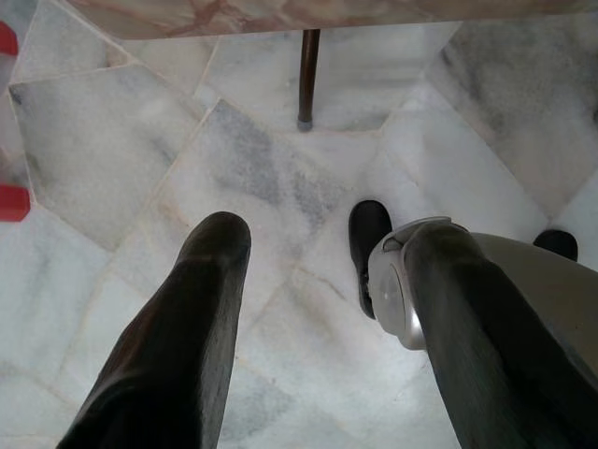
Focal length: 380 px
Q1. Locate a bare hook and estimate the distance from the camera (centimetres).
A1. Not found

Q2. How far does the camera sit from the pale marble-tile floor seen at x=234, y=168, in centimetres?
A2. 64.2

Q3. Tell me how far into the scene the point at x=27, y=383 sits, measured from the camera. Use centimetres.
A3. 70.8

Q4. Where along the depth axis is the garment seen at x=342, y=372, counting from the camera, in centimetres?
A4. Not in frame

